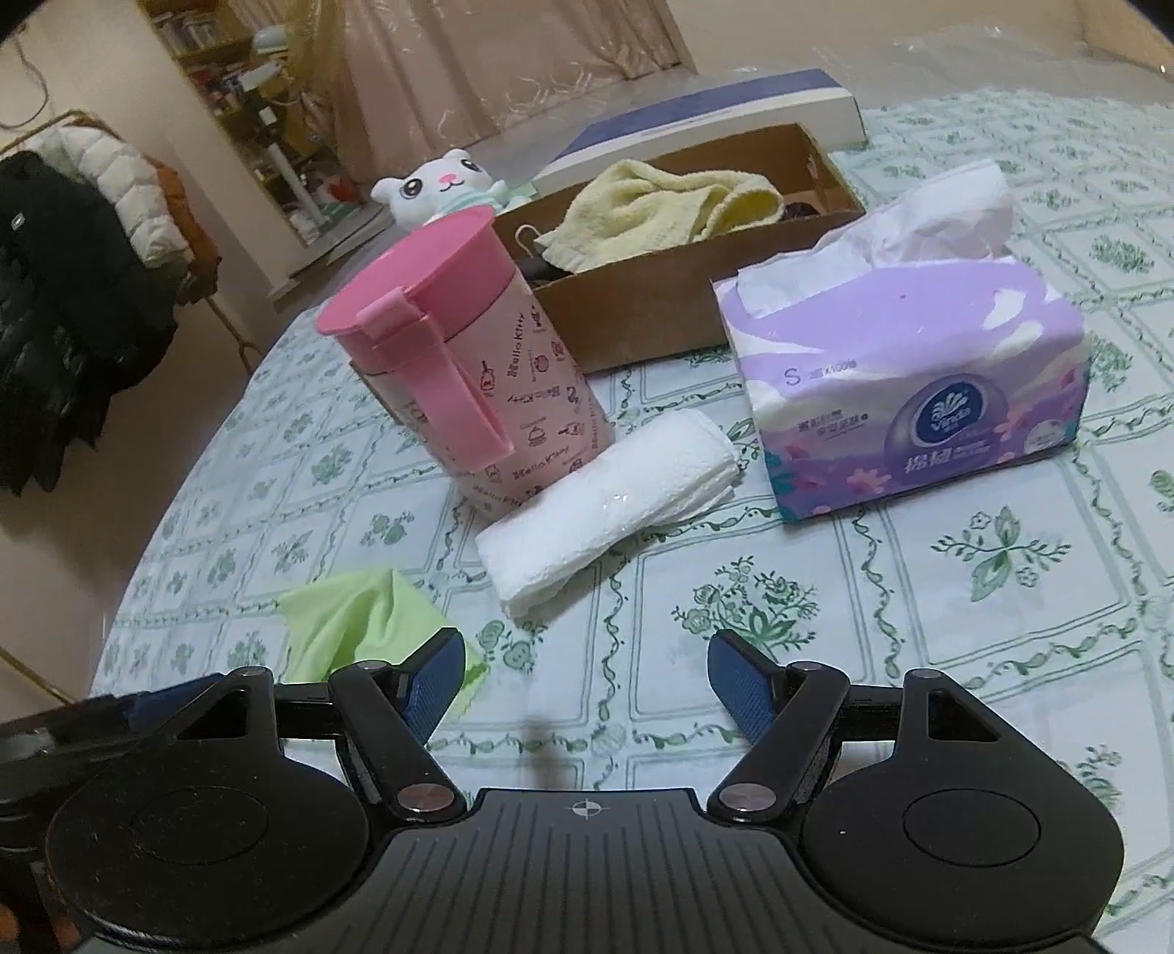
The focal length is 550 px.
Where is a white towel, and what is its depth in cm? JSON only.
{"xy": [670, 472], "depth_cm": 22.2}
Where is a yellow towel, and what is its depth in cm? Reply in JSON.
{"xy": [633, 210], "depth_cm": 34.9}
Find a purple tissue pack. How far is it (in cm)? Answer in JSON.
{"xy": [899, 379], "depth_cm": 14.7}
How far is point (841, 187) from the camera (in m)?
0.236
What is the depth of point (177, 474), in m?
1.189
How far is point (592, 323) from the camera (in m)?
0.292
